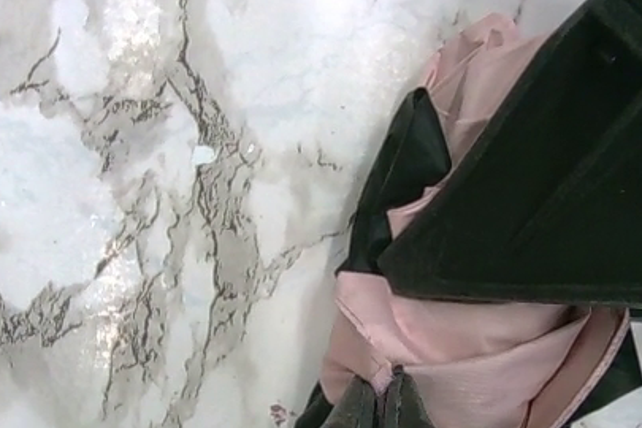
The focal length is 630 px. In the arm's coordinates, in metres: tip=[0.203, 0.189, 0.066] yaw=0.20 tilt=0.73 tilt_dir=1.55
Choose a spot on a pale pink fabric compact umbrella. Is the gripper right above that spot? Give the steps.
Pale pink fabric compact umbrella: pixel (500, 371)
Going straight down, the gripper lands at: (360, 344)
Gap right in the picture ≈ 0.027 m
Gap up in the picture ≈ 0.005 m, ignoring height (the point only appears below the landing spot because of the viewpoint)
Picture right, in the arm's axes = (cos(yaw), sin(yaw)) = (cos(0.20), sin(0.20)) = (0.980, 0.199)
Picture up, in the arm's axes = (-sin(yaw), cos(yaw)) = (-0.199, 0.980)
Move = gap right · picture right + gap up · picture up = 0.027 · (0.980, 0.199) + 0.005 · (-0.199, 0.980) = (0.025, 0.010) m
New position = tip + move = (0.203, 0.189) + (0.025, 0.010) = (0.228, 0.199) m
Length of the move = √(0.025² + 0.010²) = 0.027 m
Lined up (within 0.02 m)? 0.027 ≥ 0.02, so no
